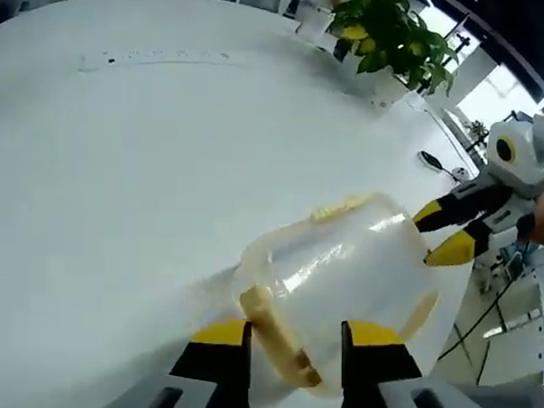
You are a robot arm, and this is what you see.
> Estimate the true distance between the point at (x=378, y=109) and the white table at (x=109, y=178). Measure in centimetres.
About 66.0 centimeters
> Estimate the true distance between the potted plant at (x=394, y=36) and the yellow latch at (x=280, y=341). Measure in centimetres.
About 62.0 centimeters
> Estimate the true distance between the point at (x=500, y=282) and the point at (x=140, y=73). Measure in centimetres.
About 452.2 centimeters
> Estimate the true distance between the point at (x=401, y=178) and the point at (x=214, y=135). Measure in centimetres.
About 35.6 centimeters
